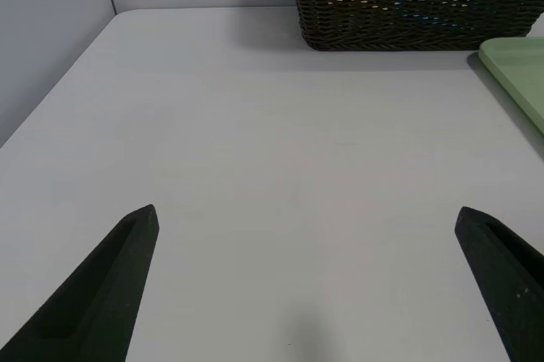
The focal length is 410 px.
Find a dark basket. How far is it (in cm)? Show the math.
Pixel: (342, 24)
Edge pixels: (300, 25), (531, 25)
Span in pixels = 531 - 300 = 231 px
Actual span ≈ 23.7 cm
Distance = focal length * actual span / span in pixels = 410 * 23.7 / 231 = 42.1 cm
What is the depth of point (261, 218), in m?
0.256
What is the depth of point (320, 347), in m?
0.192
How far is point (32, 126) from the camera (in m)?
0.346
